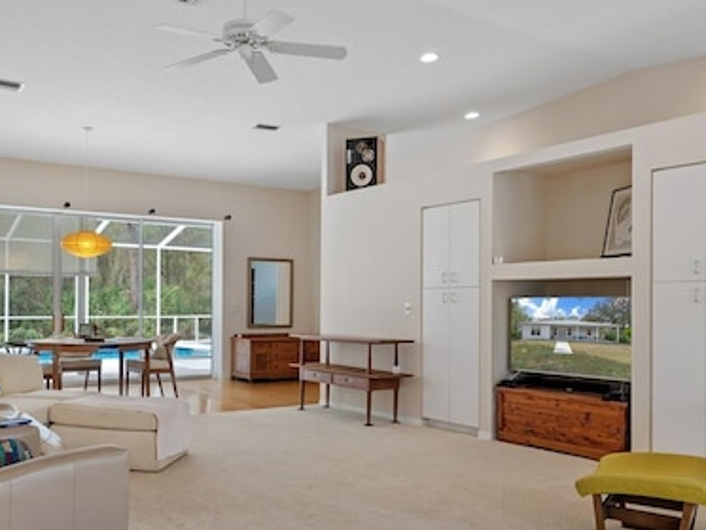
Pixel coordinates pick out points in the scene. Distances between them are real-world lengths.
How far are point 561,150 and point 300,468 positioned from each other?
10.8ft

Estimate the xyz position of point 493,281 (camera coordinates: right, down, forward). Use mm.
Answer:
(1202, 154, 6220)

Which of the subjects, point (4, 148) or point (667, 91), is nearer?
point (667, 91)

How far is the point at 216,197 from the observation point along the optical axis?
34.5 feet

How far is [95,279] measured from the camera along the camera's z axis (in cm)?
938

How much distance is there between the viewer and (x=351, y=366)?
24.5 feet

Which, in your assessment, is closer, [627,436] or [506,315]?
[627,436]

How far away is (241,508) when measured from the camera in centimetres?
376

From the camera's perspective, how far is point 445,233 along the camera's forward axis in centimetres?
663

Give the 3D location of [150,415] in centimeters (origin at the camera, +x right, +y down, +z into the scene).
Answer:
(-139, 103, 452)

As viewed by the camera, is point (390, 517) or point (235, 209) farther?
point (235, 209)

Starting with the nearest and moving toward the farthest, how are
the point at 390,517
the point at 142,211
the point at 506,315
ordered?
1. the point at 390,517
2. the point at 506,315
3. the point at 142,211

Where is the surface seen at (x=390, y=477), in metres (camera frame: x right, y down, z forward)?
(0.25, 1.43, 4.58)

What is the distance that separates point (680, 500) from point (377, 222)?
4664 millimetres

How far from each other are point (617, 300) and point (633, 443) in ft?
3.55

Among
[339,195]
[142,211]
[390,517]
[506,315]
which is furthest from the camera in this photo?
[142,211]

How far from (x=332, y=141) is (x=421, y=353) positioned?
2.62 metres

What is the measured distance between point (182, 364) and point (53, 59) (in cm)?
616

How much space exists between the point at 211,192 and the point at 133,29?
5.68 metres

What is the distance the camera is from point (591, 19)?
17.4 ft

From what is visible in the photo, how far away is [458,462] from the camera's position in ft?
16.8

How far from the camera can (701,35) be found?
5757mm

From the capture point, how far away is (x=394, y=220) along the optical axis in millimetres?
7140
